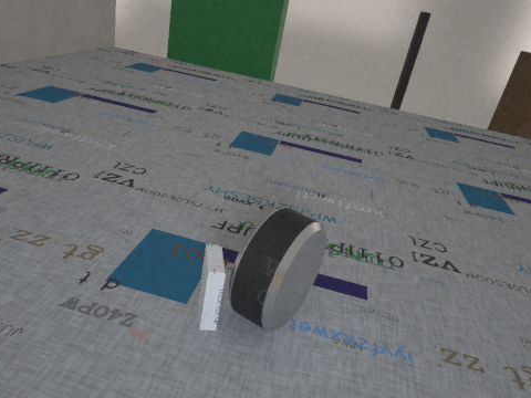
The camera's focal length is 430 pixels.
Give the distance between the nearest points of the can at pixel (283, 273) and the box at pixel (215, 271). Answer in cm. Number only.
0.4
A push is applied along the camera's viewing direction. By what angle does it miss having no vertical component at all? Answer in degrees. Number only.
26
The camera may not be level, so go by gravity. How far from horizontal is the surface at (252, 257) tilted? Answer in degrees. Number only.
56
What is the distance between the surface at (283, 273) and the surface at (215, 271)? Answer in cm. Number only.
4.6
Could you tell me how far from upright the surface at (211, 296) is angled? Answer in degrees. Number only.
0
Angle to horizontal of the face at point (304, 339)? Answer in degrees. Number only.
0
